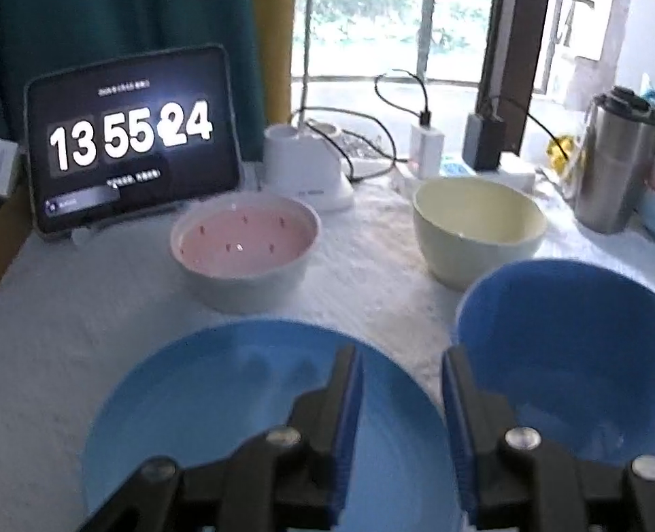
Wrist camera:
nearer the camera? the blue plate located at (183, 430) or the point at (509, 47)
The blue plate located at (183, 430), by the look of it.
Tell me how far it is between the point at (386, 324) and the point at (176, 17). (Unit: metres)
Somewhere around 0.40 metres.
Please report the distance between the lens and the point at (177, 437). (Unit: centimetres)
23 centimetres, roughly.
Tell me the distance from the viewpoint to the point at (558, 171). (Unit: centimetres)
Close to 46 centimetres.
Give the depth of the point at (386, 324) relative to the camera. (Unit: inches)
12 inches, roughly.
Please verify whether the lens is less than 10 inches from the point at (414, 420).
yes
